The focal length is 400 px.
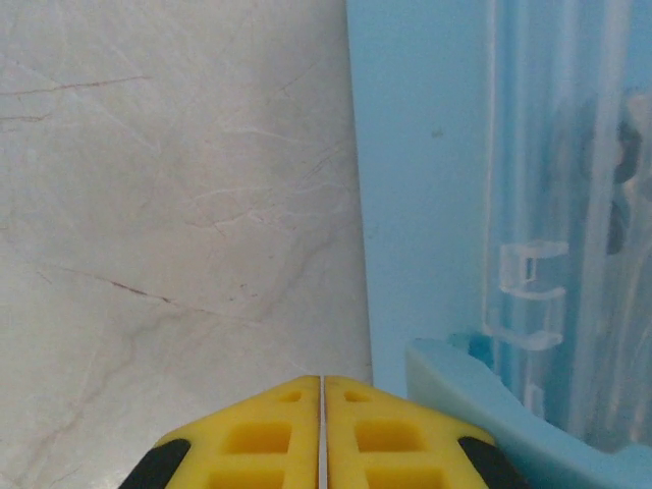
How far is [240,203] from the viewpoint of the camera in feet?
0.421

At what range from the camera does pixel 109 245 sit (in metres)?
0.115

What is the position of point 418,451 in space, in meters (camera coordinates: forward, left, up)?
(0.060, -0.015, -0.031)

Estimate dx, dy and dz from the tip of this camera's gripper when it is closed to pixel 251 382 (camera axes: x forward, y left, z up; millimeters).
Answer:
(49, 25, -13)

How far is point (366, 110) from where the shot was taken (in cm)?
12.6

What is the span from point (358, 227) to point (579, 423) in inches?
3.42

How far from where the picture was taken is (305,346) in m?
0.148

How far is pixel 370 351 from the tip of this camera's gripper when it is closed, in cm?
7.1

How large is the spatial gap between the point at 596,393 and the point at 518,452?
4.0cm

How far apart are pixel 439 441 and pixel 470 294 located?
0.124 ft

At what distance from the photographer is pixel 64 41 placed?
0.334ft

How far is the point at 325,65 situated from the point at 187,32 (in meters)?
0.043

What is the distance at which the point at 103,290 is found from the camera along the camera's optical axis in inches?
4.60

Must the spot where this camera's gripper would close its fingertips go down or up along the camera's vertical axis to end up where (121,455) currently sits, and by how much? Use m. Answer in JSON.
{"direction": "down", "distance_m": 0.033}

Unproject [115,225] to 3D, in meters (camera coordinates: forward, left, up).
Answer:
(0.115, 0.059, 0.006)

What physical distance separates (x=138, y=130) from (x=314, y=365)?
0.100 metres

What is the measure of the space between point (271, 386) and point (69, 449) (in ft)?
0.213

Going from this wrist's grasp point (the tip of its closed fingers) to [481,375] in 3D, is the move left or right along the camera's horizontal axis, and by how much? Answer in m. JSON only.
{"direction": "right", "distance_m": 0.030}

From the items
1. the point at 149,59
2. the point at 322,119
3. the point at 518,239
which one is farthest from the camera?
the point at 322,119

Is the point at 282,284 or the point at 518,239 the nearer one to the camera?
the point at 518,239

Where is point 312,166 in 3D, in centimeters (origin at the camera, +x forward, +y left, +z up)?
(13.6, 0.3, 2.7)

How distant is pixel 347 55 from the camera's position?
5.24 inches

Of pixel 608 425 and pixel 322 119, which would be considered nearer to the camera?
pixel 608 425

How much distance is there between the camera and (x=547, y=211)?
2.99 inches

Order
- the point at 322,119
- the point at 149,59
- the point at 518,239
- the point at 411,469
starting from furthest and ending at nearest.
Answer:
the point at 322,119 → the point at 149,59 → the point at 518,239 → the point at 411,469

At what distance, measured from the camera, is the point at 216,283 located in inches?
5.12

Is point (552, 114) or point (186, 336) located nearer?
point (552, 114)
